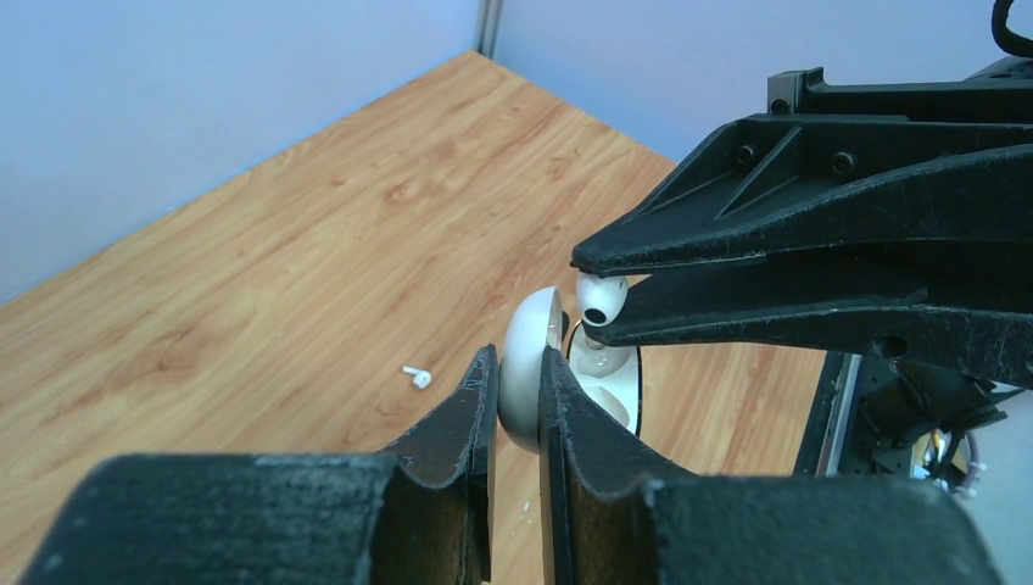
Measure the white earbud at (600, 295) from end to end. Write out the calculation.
Real size ≈ 1.4 cm
Endpoints: (598, 326), (602, 277)
Size in the image = √((602 − 598)² + (326 − 277)²) = 49 px
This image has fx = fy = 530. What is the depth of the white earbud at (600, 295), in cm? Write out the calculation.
Depth = focal length × real size ÷ size in the image = 530 × 1.4 ÷ 49 = 15.1 cm
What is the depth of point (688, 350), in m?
0.611
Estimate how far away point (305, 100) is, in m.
0.654
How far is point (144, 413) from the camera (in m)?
0.445
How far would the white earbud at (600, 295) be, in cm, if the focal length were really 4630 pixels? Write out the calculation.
Depth = focal length × real size ÷ size in the image = 4630 × 1.4 ÷ 49 = 132.3 cm
